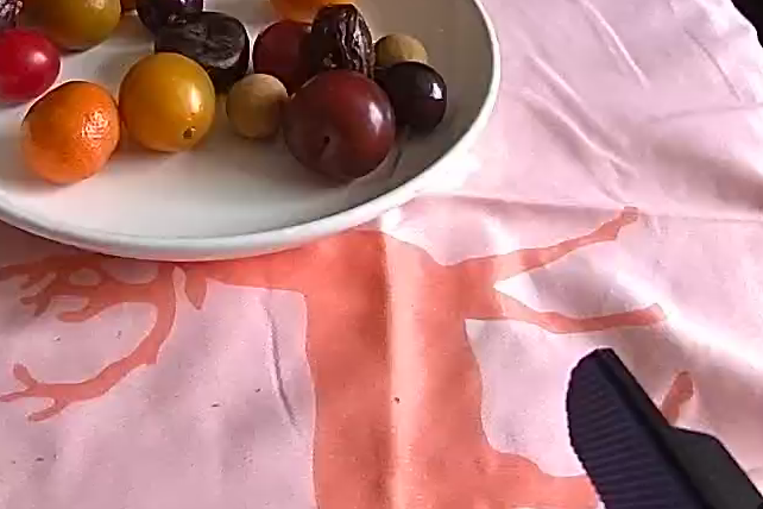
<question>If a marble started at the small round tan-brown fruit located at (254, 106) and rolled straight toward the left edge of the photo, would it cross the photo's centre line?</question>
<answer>no</answer>
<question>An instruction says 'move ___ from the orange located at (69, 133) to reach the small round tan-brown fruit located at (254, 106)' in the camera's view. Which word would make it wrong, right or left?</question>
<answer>left</answer>
